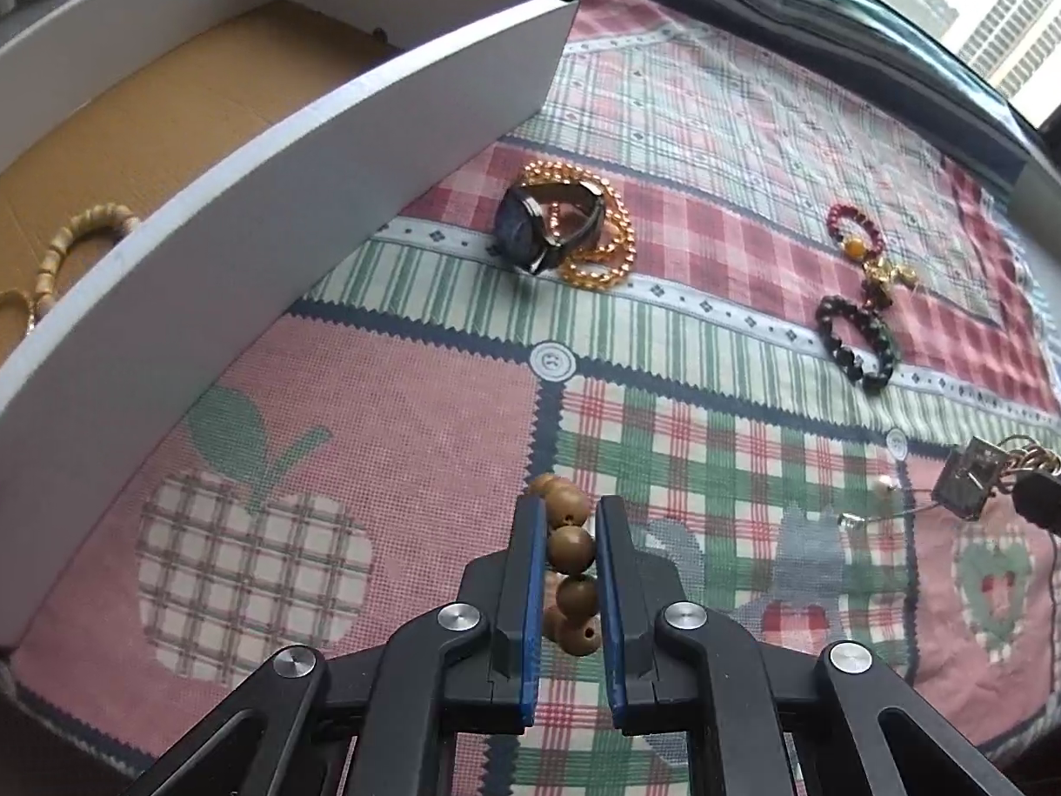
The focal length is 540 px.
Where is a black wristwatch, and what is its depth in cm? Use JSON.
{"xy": [523, 237], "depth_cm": 27.0}
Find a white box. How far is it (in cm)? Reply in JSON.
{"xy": [166, 311], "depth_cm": 15.8}
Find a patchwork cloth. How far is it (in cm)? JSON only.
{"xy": [325, 496], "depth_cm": 20.9}
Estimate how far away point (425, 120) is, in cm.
24.4
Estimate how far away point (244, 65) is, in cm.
30.8
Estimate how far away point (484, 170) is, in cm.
31.9
